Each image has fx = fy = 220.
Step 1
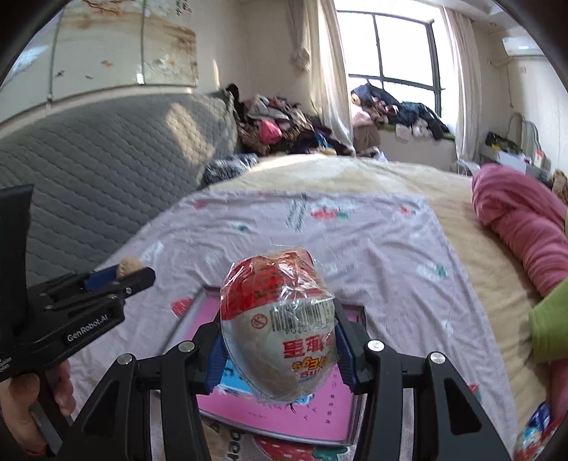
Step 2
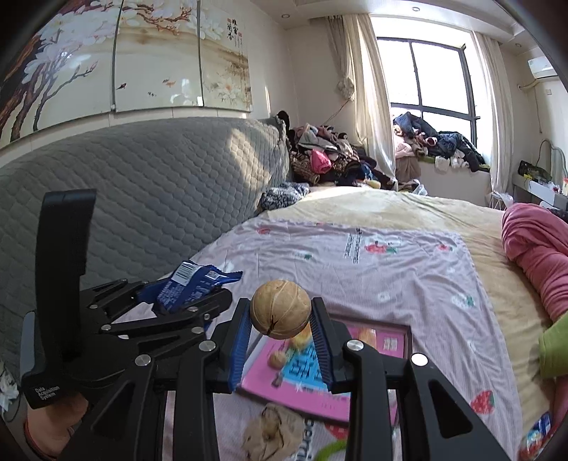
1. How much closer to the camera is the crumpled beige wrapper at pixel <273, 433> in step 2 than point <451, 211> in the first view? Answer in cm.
40.9
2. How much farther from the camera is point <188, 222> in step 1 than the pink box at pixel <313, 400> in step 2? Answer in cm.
37.1
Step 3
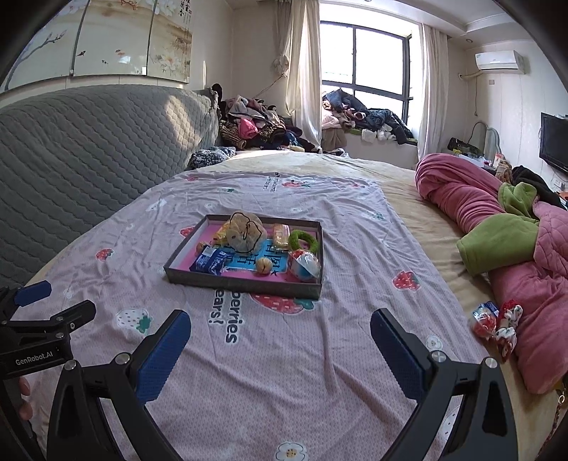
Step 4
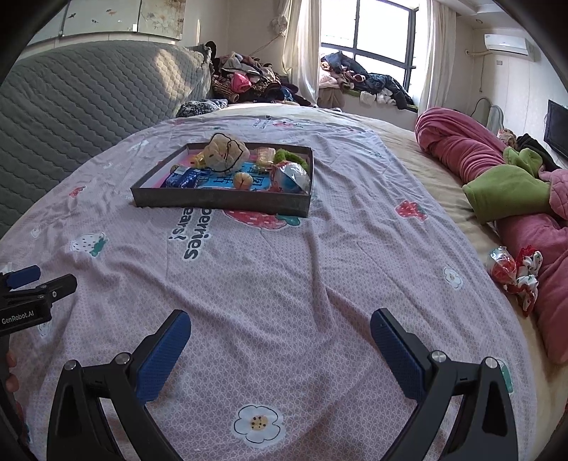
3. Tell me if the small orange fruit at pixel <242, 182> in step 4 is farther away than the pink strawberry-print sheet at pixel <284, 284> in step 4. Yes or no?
yes
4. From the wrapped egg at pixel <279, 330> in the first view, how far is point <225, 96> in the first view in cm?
183.1
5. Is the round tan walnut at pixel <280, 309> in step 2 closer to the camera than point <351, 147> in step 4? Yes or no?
yes
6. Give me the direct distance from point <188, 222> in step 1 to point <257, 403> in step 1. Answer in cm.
59.7
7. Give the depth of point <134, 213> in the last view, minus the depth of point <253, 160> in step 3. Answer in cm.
-104.3
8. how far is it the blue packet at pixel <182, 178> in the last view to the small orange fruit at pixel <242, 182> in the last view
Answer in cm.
10.5
